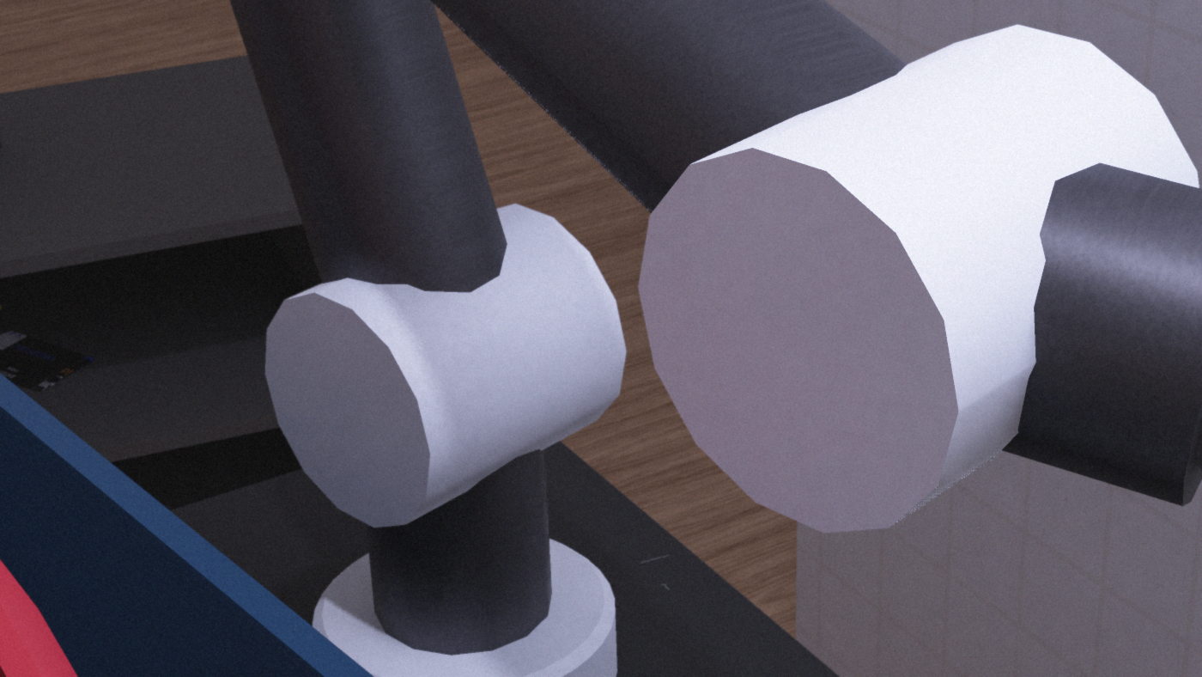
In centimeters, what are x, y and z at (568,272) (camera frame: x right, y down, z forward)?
(-1.1, -2.3, 79.0)

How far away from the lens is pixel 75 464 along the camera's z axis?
68.6 centimetres

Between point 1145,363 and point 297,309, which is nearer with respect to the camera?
point 1145,363

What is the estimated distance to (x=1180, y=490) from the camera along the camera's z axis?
0.47 meters

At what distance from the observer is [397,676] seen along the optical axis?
31.89 inches

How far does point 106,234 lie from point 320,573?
1.724ft

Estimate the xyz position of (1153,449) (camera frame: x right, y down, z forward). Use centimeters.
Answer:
(11.4, 2.3, 46.3)

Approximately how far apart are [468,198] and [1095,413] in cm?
34.5

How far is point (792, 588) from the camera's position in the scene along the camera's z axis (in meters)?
2.30

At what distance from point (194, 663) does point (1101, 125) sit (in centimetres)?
31.7

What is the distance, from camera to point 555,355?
780 mm

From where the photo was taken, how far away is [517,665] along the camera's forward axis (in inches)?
32.04

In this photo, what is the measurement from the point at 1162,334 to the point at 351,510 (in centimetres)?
39.9

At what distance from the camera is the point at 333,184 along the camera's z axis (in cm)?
75.7

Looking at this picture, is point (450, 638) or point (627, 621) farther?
point (627, 621)

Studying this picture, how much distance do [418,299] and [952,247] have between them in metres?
0.34

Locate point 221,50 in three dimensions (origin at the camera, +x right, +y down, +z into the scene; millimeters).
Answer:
(-639, -486, 3769)

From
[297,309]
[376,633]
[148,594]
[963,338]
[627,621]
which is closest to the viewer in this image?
[963,338]

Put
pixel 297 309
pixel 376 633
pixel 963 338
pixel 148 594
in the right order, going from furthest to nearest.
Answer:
pixel 376 633, pixel 297 309, pixel 148 594, pixel 963 338

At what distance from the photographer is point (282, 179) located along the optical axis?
57.53 inches

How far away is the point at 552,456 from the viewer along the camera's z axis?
1.01 meters

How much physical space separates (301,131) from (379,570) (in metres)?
0.17

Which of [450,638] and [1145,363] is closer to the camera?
[1145,363]
